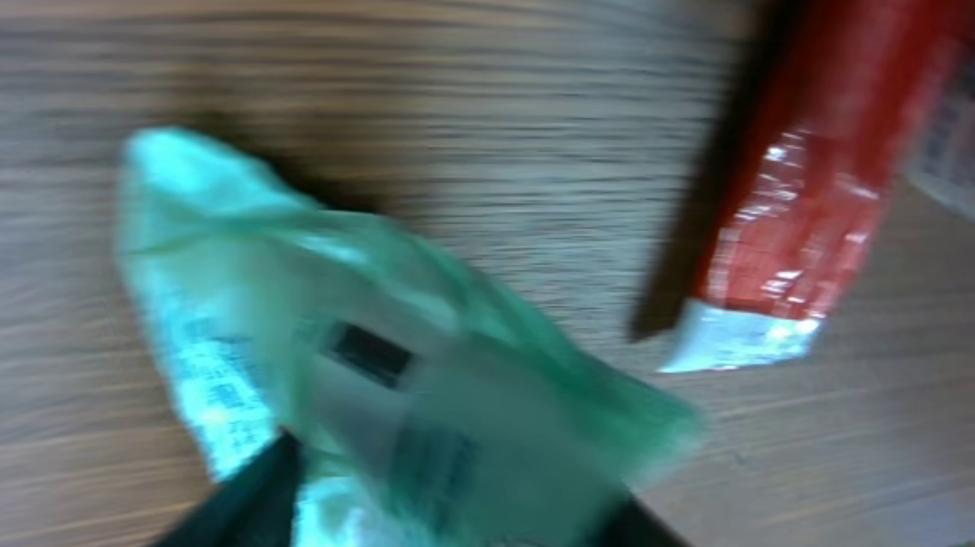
how far is the red stick packet at (862, 67) in front of gripper along the direction its pointing
=> Looks like 20 millimeters.
Gripper needs to face the red stick packet at (862, 67). What's the shift across and up/down?
=> Adjust 70 millimeters to the right and 63 millimeters up.
